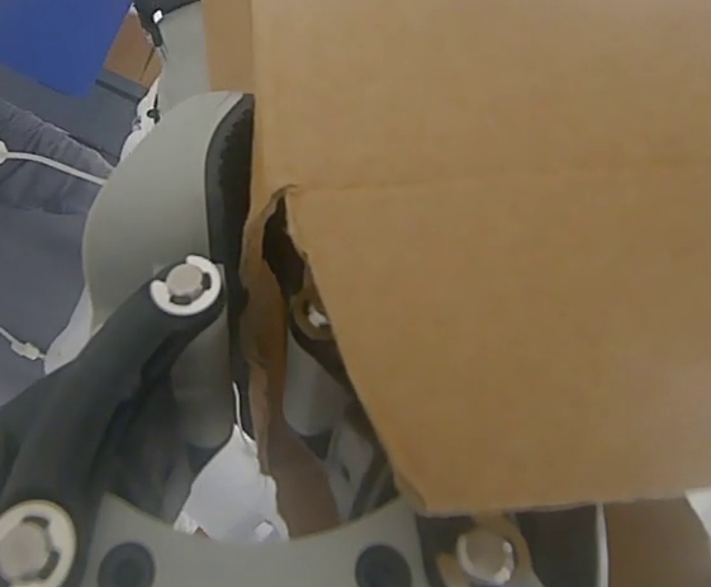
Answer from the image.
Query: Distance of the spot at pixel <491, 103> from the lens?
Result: 9.4 centimeters
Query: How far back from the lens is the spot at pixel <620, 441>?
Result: 7.1 centimeters
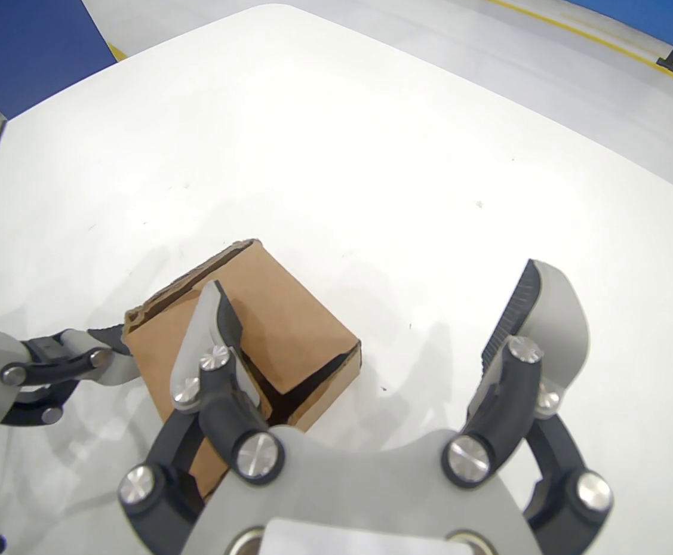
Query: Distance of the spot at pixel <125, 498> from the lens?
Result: 6.7 centimeters
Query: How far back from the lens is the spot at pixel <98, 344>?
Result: 15.7 centimeters
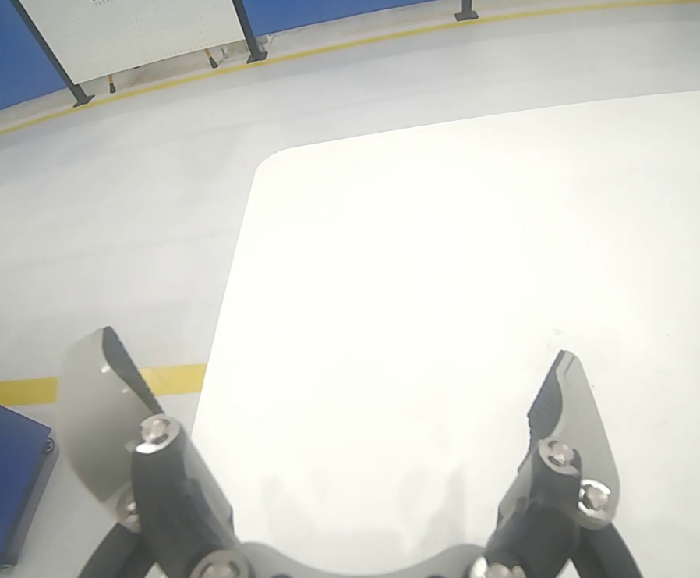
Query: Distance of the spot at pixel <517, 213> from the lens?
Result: 39.3 centimeters
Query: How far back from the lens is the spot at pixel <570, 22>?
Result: 235.4 centimeters
